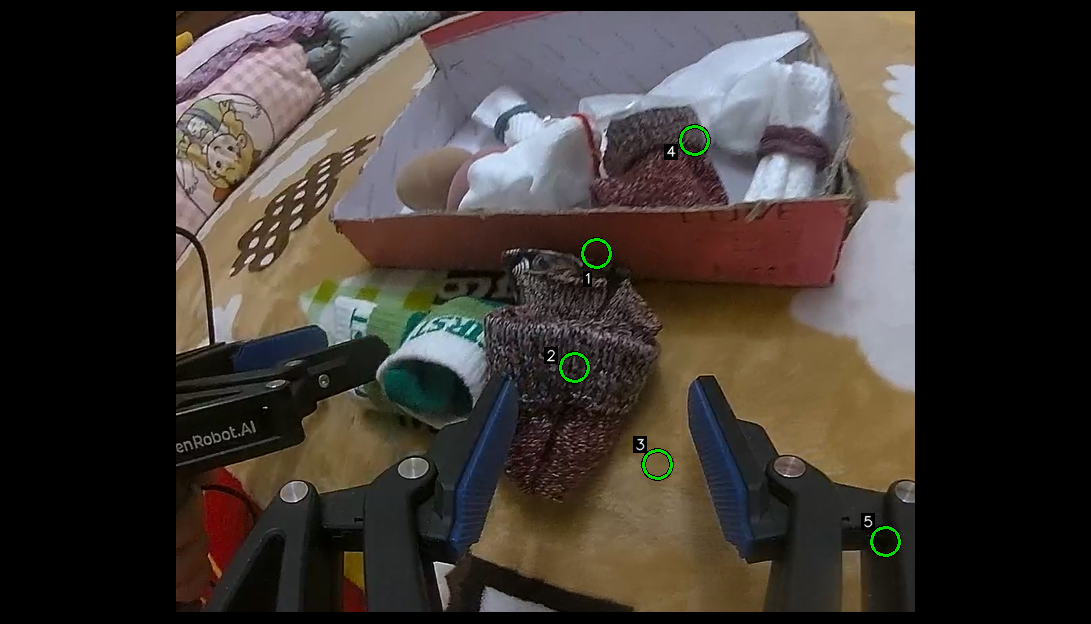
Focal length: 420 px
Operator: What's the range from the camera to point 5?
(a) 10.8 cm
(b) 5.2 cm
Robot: b
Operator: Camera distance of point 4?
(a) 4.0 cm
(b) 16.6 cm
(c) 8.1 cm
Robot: b
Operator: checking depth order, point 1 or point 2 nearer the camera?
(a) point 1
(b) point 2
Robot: b
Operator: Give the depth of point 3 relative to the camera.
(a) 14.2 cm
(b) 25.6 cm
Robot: a
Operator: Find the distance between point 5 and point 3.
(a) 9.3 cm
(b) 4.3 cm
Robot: a
